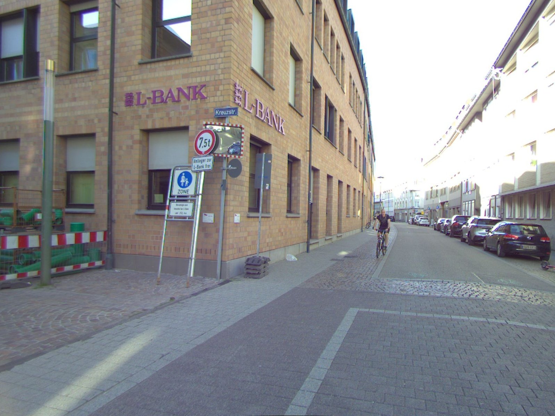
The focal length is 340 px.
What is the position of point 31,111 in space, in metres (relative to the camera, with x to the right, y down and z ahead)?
(-7.22, -2.73, 10.35)

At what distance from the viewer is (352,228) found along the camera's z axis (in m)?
26.9

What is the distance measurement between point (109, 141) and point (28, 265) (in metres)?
3.49

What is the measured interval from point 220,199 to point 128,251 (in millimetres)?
3079

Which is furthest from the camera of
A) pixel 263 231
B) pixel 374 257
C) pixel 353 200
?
pixel 353 200

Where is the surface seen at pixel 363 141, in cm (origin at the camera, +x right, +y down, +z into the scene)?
(860, -640, 3394)

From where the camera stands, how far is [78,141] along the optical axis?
33.2 ft

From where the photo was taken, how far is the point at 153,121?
345 inches

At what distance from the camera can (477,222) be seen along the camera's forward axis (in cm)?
1821

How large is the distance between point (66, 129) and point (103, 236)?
129 inches

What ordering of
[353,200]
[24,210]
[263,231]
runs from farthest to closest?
[353,200] > [263,231] > [24,210]

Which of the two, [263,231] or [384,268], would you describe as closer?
[384,268]

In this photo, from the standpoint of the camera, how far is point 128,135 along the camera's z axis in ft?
29.7

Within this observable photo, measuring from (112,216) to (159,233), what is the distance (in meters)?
2.27

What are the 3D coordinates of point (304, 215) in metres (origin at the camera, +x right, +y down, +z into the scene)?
(1.14, 0.31, 14.17)

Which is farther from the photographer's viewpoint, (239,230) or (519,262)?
(519,262)

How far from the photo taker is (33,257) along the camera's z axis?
25.7ft

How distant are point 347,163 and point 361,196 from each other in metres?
10.9

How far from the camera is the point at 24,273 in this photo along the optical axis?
7320 millimetres

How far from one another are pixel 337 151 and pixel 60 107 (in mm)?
14342

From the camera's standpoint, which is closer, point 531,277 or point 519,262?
point 531,277

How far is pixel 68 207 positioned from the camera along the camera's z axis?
972cm

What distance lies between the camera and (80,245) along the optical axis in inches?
347
